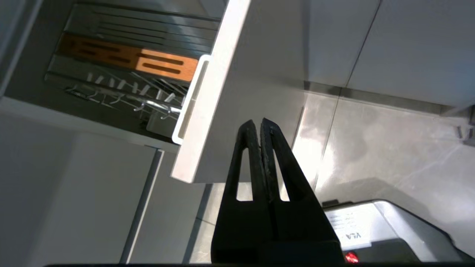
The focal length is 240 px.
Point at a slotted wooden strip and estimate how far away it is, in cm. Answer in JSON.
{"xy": [159, 63], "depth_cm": 49.1}
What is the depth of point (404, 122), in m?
0.839
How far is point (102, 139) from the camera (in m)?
0.432
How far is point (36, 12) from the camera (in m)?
0.295
